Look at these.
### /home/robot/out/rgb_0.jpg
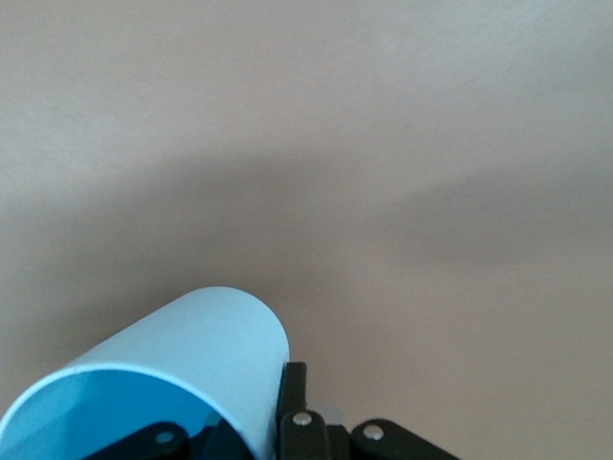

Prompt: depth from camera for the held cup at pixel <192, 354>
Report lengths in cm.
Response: 12.5 cm

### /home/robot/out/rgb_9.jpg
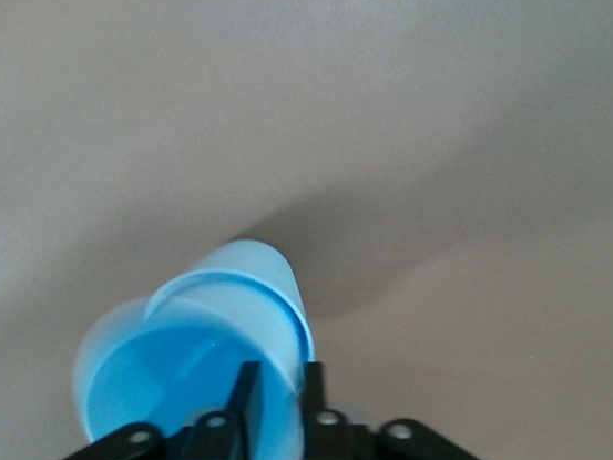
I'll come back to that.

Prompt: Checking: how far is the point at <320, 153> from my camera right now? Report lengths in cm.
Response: 23.9 cm

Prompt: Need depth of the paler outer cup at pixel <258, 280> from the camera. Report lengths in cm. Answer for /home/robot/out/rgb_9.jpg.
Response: 17.8 cm

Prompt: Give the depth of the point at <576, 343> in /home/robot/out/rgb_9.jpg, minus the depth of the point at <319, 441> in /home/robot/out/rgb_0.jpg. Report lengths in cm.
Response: 16.8 cm

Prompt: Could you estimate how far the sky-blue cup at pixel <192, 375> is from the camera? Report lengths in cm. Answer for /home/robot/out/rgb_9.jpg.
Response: 17.9 cm

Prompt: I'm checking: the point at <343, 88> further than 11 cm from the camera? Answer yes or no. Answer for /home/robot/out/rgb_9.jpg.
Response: yes

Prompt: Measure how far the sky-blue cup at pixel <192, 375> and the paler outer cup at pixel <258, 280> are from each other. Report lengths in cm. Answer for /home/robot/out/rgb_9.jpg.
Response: 4.8 cm

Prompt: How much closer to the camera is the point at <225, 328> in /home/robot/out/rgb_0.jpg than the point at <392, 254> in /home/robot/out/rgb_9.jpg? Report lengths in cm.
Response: 10.8 cm

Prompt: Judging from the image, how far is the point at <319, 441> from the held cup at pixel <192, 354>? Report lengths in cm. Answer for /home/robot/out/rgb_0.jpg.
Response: 4.4 cm

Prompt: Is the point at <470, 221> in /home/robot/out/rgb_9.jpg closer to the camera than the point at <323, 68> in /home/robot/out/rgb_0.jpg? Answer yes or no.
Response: yes

